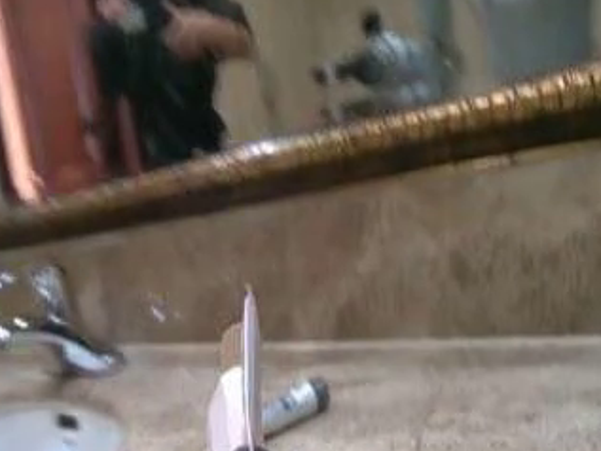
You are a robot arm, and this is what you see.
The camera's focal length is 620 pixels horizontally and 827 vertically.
**Question:** What distance separates pixel column 528, row 211 from the camera in centimeters? Answer in JSON.
**Answer:** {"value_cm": 60.0}

**Question:** Pixel column 391, row 216 is how far from the camera in centimeters? Answer in JSON.
**Answer:** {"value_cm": 66.1}

**Question:** Tell me how far into the scene pixel column 207, row 290 sits, measured from the camera. [centimeters] Answer in JSON.
**Answer:** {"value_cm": 78.6}

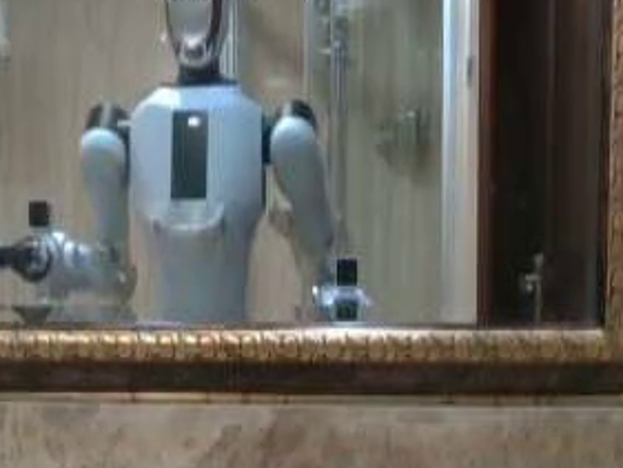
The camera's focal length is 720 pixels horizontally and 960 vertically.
**Question:** What distance separates pixel column 375, row 462 from the camera in centimeters? Answer in JSON.
**Answer:** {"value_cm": 68.3}

**Question:** Pixel column 158, row 180 is how far from the camera in centimeters? Answer in JSON.
**Answer:** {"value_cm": 150.4}

**Question:** Tell me how far into the scene pixel column 78, row 3 sits, measured from the camera. [centimeters] Answer in JSON.
**Answer:** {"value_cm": 307.8}

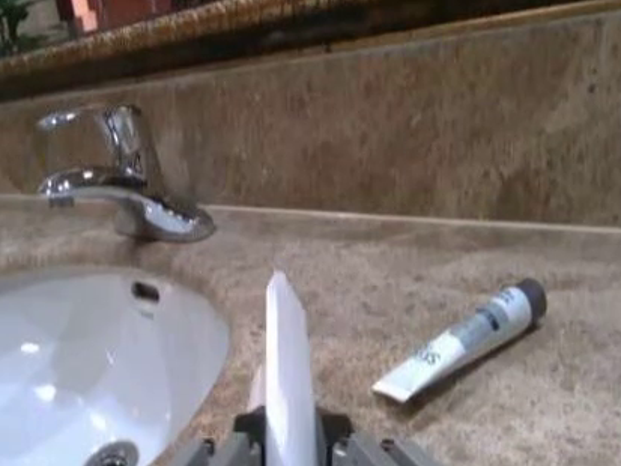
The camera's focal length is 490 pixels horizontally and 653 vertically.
**Question:** What distance separates pixel column 459, row 95 from the camera in centimeters? Answer in JSON.
**Answer:** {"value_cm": 44.7}

**Question:** Pixel column 612, row 323 is how far from the camera in centimeters? Answer in JSON.
**Answer:** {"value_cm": 32.2}

**Question:** Tell me how far into the scene pixel column 378, row 209 sits, measured from the camera. [centimeters] Answer in JSON.
**Answer:** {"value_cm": 51.2}

